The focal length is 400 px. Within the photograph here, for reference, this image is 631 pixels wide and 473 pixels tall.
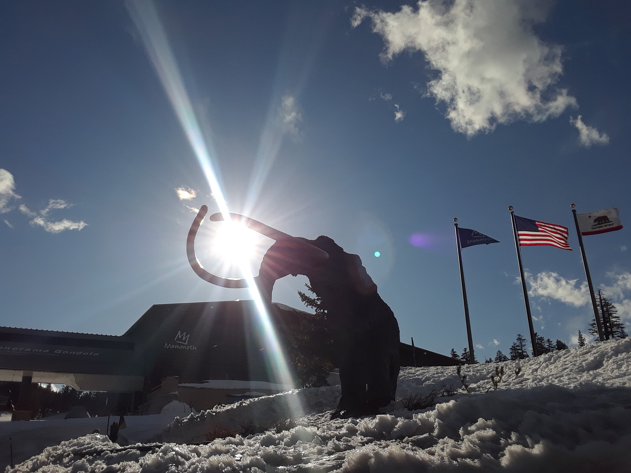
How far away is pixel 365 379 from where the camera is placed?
6777mm

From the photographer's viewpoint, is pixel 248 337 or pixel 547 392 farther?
pixel 248 337

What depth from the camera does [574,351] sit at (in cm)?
1200

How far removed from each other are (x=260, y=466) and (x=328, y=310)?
433 centimetres

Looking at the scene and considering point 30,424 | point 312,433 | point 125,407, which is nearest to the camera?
point 312,433

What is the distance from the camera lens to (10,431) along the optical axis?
10141 millimetres

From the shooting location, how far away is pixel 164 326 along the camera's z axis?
3056 cm

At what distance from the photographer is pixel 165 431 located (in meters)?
9.70

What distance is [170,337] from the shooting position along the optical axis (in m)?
30.0

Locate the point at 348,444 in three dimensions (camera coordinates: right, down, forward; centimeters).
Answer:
(28, 175, 334)

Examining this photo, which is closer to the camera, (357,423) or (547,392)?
(547,392)

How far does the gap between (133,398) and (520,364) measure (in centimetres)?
2727

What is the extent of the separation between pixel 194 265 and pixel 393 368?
13.4ft

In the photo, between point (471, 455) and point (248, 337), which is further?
point (248, 337)

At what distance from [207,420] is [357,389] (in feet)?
13.7

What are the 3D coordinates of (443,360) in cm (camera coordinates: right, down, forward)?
(827, 805, 2573)

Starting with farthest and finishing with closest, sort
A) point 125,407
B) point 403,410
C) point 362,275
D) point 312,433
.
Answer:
point 125,407 → point 362,275 → point 403,410 → point 312,433

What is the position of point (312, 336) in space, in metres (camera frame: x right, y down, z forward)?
(-0.12, 4.64, 18.52)

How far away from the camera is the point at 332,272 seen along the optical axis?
7.10m

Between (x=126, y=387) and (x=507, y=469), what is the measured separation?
32.7 metres

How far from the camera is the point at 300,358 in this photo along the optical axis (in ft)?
65.7

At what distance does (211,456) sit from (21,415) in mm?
22056

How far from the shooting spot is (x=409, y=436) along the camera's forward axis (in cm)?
327
